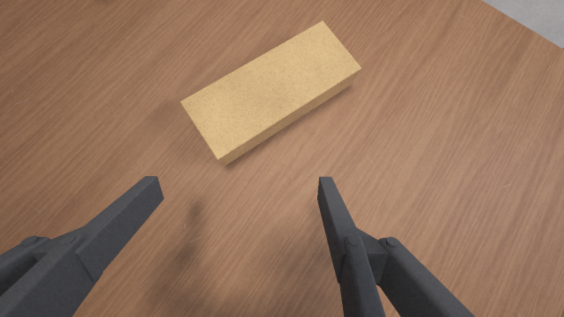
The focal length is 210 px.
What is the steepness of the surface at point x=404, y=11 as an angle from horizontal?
0°
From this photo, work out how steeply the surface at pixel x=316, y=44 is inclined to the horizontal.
0°
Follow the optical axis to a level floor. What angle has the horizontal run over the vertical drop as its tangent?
12°
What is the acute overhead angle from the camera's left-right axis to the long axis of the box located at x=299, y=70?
35°
